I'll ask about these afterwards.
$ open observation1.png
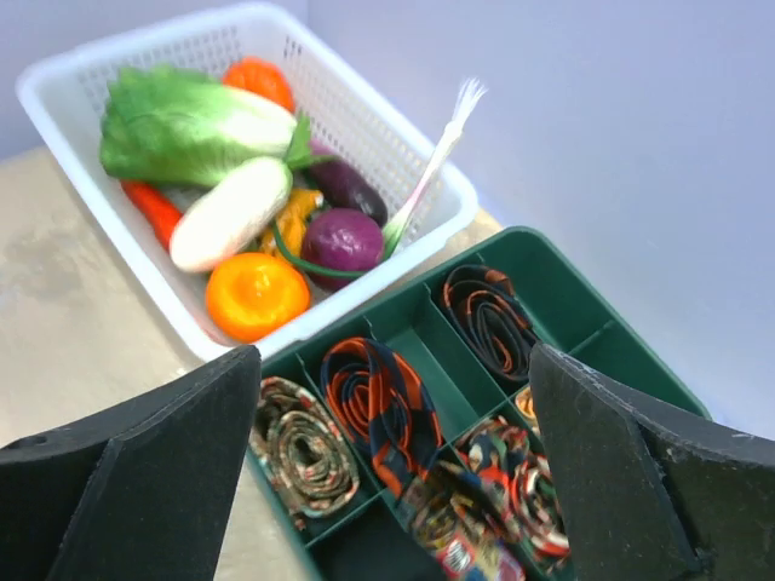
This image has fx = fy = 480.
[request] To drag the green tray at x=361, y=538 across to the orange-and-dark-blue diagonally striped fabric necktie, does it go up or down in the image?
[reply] Up
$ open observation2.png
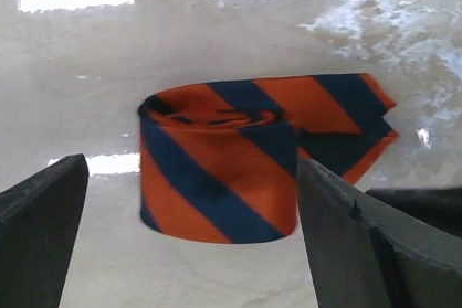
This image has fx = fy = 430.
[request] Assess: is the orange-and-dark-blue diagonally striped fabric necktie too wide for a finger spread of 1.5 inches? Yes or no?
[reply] Yes
